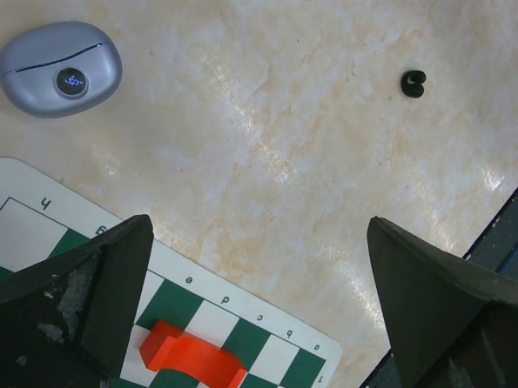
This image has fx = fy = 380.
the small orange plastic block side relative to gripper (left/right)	Left
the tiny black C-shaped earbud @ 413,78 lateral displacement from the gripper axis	15 cm right
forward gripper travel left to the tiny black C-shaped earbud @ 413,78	22 cm
